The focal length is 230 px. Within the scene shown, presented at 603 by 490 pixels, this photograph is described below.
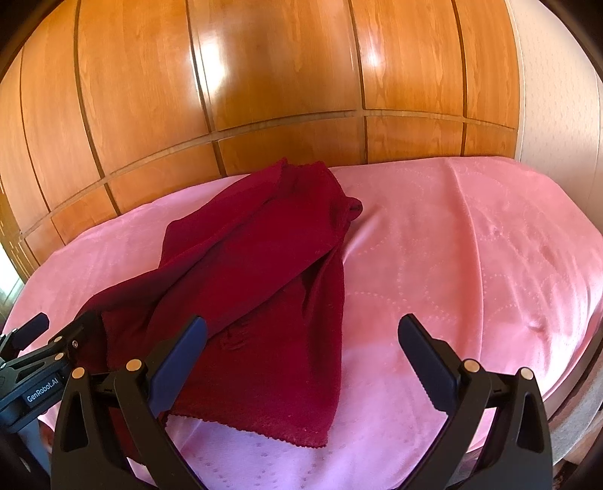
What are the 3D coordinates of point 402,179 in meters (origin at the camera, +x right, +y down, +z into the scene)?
(0.214, -0.156, 0.438)

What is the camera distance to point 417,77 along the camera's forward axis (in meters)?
0.426

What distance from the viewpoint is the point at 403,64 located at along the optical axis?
0.407m

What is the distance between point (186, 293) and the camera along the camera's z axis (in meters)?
0.208

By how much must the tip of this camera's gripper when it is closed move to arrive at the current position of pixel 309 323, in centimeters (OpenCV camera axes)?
(0.8, 2.8, 8.1)

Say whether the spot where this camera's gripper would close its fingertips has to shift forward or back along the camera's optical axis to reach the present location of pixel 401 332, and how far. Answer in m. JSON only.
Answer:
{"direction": "back", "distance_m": 0.030}

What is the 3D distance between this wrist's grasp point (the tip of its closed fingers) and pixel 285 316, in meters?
0.082

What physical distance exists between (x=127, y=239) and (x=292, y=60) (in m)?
0.558

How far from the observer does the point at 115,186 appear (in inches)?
21.11

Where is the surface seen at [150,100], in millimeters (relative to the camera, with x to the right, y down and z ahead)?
(-387, -396, 415)

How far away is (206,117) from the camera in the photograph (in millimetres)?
476

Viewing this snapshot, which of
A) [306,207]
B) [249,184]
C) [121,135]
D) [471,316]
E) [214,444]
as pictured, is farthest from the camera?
[121,135]

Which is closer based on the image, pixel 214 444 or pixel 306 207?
pixel 214 444

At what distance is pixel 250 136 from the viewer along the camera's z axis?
522 mm

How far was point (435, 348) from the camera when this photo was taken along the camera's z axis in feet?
0.242

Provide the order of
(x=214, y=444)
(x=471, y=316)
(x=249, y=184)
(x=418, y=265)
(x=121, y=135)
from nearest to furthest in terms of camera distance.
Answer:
(x=214, y=444) < (x=471, y=316) < (x=418, y=265) < (x=249, y=184) < (x=121, y=135)

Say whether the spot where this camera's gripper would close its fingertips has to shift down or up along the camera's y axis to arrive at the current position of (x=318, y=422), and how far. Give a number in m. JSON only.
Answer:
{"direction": "down", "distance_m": 0.084}

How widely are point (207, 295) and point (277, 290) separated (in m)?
0.068

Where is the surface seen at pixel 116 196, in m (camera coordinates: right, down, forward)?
(-0.583, -0.182, 0.555)

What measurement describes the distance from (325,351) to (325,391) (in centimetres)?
3.8

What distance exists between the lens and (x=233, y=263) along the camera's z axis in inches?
9.26

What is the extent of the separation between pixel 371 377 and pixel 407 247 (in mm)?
187

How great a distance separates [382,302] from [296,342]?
0.106m

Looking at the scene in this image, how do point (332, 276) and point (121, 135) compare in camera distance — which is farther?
point (121, 135)

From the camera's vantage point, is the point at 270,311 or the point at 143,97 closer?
the point at 270,311

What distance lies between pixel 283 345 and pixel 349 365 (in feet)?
0.194

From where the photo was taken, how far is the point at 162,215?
0.474 m
